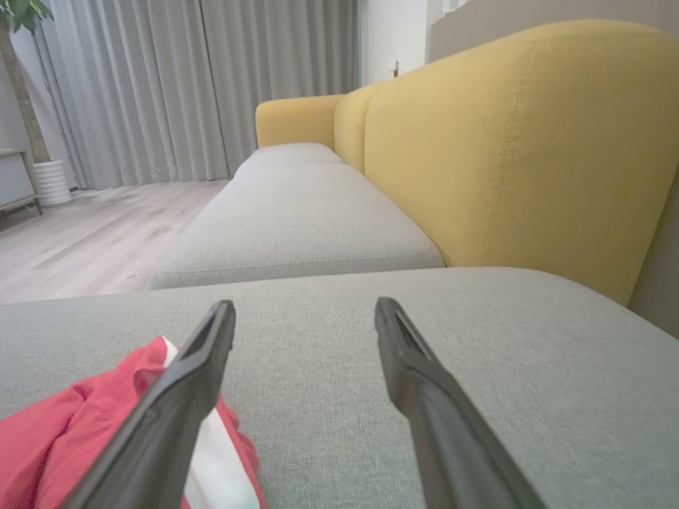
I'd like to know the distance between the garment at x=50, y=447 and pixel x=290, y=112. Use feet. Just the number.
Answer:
9.2
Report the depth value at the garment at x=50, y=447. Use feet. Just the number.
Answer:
0.5
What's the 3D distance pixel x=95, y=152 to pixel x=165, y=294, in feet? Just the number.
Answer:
12.7
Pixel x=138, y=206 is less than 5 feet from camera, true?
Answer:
No.
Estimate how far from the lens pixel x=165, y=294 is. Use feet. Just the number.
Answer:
1.4
